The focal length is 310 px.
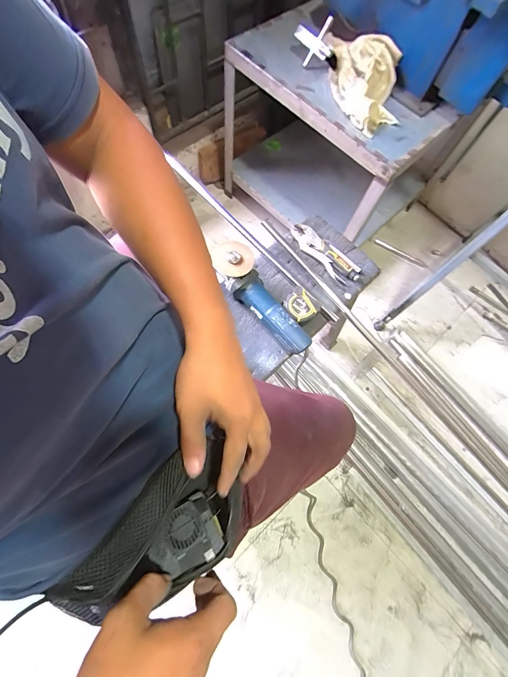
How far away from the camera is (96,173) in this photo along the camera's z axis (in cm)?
32.3

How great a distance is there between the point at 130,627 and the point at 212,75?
1353 mm

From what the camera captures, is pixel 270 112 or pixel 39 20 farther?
pixel 270 112

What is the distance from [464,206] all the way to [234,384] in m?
1.34

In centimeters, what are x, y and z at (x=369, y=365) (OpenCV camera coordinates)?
(41.5, 9.5, 110.1)

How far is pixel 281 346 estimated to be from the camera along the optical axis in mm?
700

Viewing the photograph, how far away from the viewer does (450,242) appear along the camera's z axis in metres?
1.23

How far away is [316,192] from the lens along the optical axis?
1.16 m

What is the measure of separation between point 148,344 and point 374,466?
3.082 ft

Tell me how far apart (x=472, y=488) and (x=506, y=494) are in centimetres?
11.3

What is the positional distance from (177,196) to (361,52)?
0.78 meters

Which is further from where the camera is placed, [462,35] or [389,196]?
[389,196]

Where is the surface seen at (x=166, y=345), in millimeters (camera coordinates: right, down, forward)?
(-98, 8, 344)

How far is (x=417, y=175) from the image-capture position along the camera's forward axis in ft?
4.00

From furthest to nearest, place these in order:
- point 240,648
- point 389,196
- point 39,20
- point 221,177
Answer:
point 221,177 > point 389,196 > point 240,648 > point 39,20

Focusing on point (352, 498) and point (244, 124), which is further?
point (244, 124)

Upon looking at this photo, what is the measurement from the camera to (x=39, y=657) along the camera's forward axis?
80.7 centimetres

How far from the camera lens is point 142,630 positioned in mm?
250

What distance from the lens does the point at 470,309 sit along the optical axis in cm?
118.8

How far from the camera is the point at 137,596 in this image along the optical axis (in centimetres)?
27.0

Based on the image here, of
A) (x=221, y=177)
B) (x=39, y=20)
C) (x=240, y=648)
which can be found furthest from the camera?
(x=221, y=177)

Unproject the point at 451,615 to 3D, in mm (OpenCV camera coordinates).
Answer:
(563, 792, 877)

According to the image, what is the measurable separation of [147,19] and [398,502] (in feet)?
5.33
